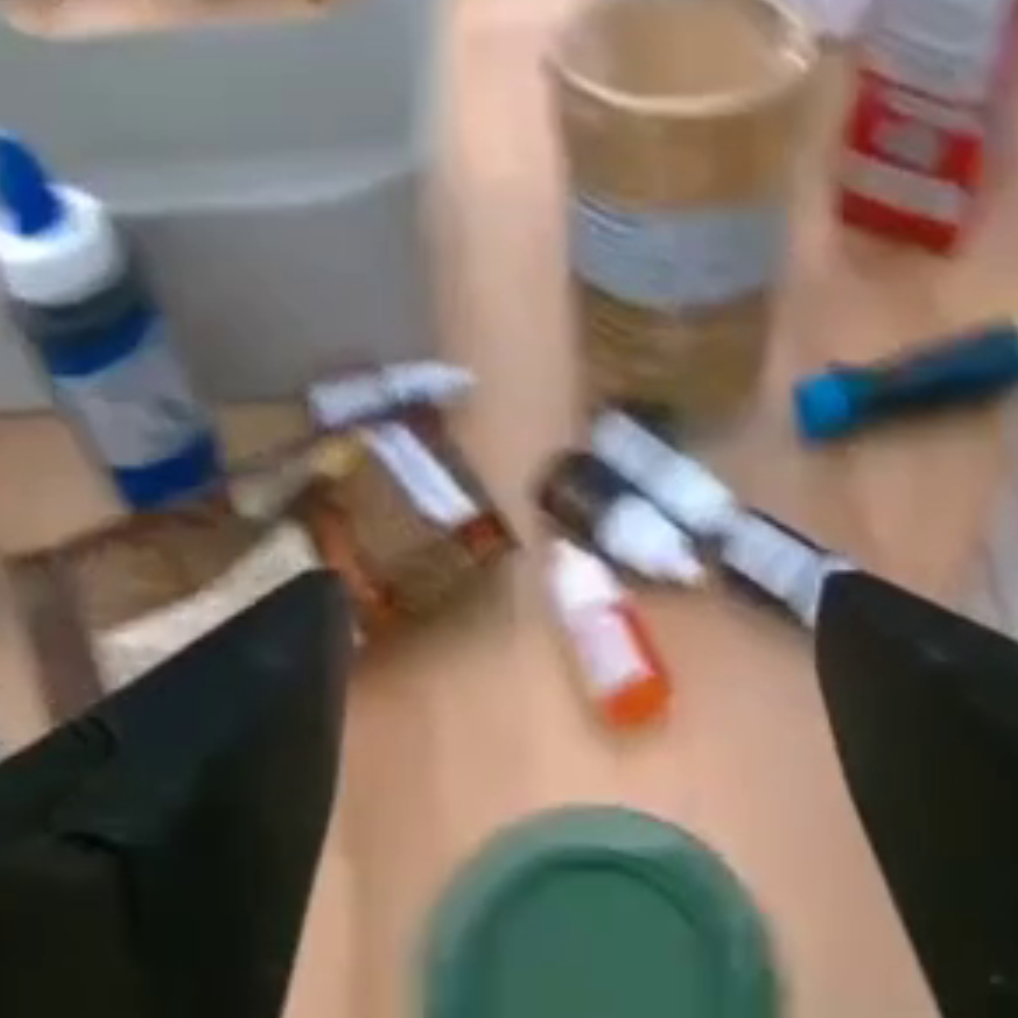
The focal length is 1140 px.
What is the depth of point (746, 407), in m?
0.323
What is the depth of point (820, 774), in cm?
25.7
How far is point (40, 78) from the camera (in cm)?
40.4
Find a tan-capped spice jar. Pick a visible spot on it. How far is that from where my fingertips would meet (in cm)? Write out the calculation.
Where the fingertips would meet: pixel (593, 631), depth ≈ 11.0 cm
Tan-capped spice jar: pixel (683, 57), depth ≈ 27.3 cm
Ahead = object depth - fingertip depth = 27.3 - 11.0 = 16.3 cm
Right of the fingertips ≈ 3.7 cm
Down from the fingertips ≈ -11.0 cm
Total distance = sqrt(ahead^2 + right^2 + down^2) = sqrt(16.3^2 + 3.7^2 + (-11.0)^2) = 20.0 cm
